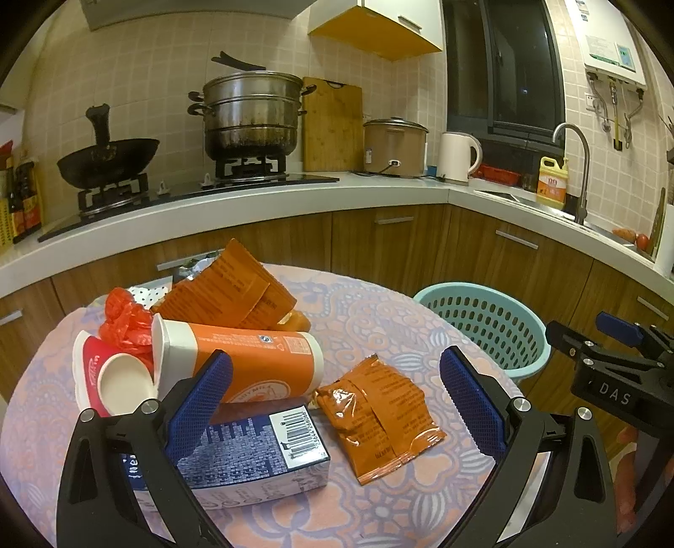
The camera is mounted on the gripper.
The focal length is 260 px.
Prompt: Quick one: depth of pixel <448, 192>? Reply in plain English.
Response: Around 75.7 cm.

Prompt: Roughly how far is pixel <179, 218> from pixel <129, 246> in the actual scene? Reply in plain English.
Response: approx 9.9 cm

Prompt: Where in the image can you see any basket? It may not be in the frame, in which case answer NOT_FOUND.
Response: <484, 321>

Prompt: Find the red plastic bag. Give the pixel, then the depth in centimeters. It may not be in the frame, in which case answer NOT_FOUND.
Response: <125, 321>, 15.5 cm

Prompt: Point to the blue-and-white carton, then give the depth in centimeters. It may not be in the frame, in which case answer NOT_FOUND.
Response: <252, 459>, 9.9 cm

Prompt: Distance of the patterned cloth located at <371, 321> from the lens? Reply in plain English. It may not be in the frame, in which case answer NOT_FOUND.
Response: The depth is 29.3 cm.

